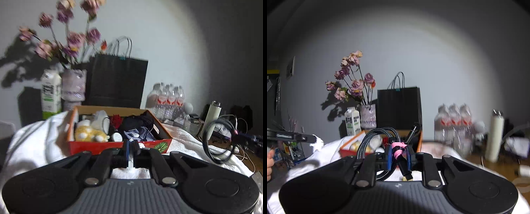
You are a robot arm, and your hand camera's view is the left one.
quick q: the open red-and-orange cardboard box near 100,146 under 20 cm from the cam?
No
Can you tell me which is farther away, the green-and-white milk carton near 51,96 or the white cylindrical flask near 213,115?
The white cylindrical flask
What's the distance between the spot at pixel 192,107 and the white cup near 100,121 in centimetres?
About 60.5 cm
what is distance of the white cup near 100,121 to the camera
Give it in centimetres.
About 43.8 cm
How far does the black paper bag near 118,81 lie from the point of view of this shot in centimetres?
About 60.8 cm
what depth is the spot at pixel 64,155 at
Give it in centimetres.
About 33.8 cm
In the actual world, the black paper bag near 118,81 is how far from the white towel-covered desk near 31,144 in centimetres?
About 45.0 cm
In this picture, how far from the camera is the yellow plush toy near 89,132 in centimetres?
About 38.3 cm
